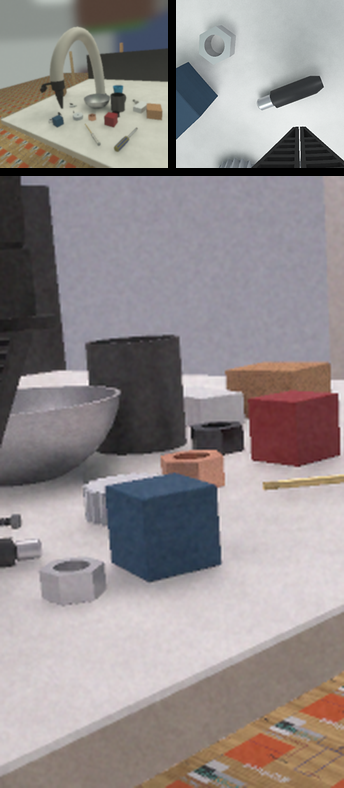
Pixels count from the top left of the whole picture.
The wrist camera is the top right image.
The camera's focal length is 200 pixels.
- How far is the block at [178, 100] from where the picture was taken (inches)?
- 5.3in
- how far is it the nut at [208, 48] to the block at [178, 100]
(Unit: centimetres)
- 4.7cm
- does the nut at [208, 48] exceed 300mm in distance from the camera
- No
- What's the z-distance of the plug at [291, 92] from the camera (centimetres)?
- 14.8cm
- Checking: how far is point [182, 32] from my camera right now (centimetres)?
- 16.1cm
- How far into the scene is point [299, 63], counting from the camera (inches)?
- 6.1in
